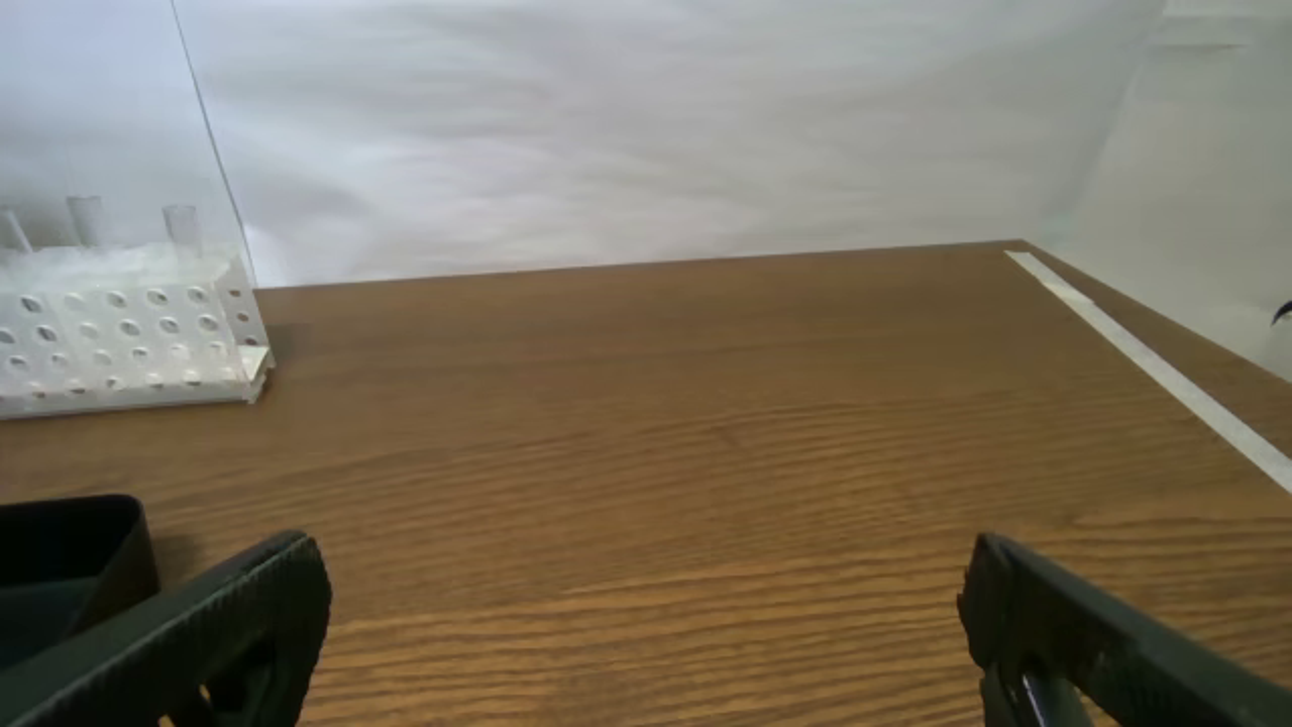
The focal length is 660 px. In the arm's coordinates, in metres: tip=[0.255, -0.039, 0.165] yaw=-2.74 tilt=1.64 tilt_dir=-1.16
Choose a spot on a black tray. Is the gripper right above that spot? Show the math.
Black tray: at (61, 550)
Spot straight below the gripper: below the picture
Gap right in the picture ≈ -0.276 m
Gap up in the picture ≈ 0.127 m
Picture right, in the arm's axes = (cos(yaw), sin(yaw)) = (cos(-2.74), sin(-2.74)) = (-0.920, -0.391)
Picture up, in the arm's axes = (-sin(yaw), cos(yaw)) = (0.391, -0.920)
Move = gap right · picture right + gap up · picture up = -0.276 · (-0.920, -0.391) + 0.127 · (0.391, -0.920) = (0.304, -0.009) m
New position = tip + move = (0.255, -0.039) + (0.304, -0.009) = (0.559, -0.048) m
Length of the move = √(0.304² + (-0.009)²) = 0.304 m
Lined up (within 0.02 m)? 0.304 ≥ 0.02, so no
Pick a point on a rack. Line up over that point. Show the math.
Rack: at (122, 334)
Spot straight below the gripper: below the picture
Gap right in the picture ≈ -0.341 m
Gap up in the picture ≈ 0.264 m
Picture right, in the arm's axes = (cos(yaw), sin(yaw)) = (cos(-2.74), sin(-2.74)) = (-0.920, -0.391)
Picture up, in the arm's axes = (-sin(yaw), cos(yaw)) = (0.391, -0.920)
Move = gap right · picture right + gap up · picture up = -0.341 · (-0.920, -0.391) + 0.264 · (0.391, -0.920) = (0.417, -0.110) m
New position = tip + move = (0.255, -0.039) + (0.417, -0.110) = (0.672, -0.149) m
Length of the move = √(0.417² + (-0.110)²) = 0.431 m
Lined up to begin with (within 0.02 m)? 0.431 ≥ 0.02, so no
